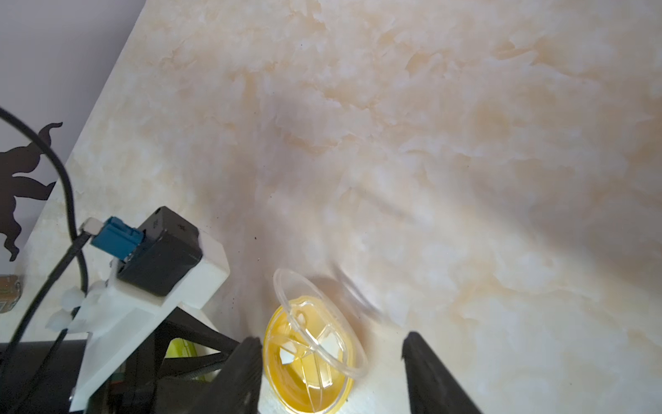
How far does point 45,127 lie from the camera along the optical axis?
1.491 feet

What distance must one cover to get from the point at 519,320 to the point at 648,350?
0.055m

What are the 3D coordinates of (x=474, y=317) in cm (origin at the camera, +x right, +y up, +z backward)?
(9.0, -6.4, -17.7)

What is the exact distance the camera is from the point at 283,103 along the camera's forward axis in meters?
0.281

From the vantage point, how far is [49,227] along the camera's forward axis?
45.6cm

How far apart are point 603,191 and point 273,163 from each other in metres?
0.243

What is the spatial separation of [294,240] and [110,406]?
144 millimetres

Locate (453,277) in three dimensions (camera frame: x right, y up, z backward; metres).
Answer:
(0.081, -0.043, -0.186)

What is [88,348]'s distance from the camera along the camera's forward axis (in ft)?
0.525

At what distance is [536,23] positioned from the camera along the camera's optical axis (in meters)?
0.189

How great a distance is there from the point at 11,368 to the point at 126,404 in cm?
5.9

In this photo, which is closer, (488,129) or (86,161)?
(488,129)

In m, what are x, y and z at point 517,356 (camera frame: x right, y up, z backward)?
(0.108, -0.080, -0.165)

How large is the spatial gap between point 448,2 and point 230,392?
0.276m

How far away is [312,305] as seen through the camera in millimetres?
216

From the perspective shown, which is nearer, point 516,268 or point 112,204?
point 516,268

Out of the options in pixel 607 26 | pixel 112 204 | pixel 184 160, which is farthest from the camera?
pixel 112 204

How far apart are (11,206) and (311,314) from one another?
581 mm

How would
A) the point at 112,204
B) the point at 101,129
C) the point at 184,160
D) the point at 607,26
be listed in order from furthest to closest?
the point at 101,129
the point at 112,204
the point at 184,160
the point at 607,26

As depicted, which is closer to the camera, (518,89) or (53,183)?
(518,89)

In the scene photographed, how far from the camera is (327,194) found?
0.785ft

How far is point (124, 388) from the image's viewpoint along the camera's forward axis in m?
0.157

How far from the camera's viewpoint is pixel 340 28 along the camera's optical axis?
0.872 feet
